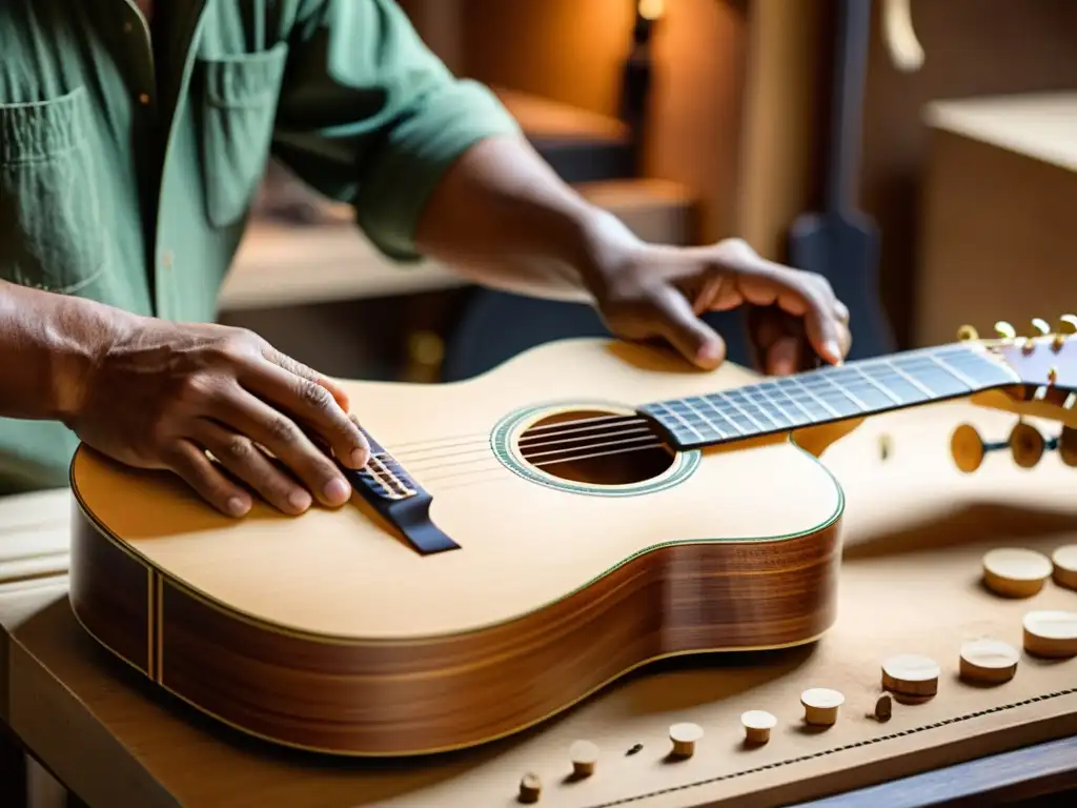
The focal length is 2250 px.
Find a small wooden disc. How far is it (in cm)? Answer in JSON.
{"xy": [1016, 571], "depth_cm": 195.4}
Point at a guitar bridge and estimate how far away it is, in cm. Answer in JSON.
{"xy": [399, 499], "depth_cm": 182.2}
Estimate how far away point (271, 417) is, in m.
1.816
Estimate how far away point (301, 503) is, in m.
1.805
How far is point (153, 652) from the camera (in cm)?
172.8
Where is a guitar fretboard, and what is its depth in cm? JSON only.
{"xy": [829, 397], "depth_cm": 204.7}
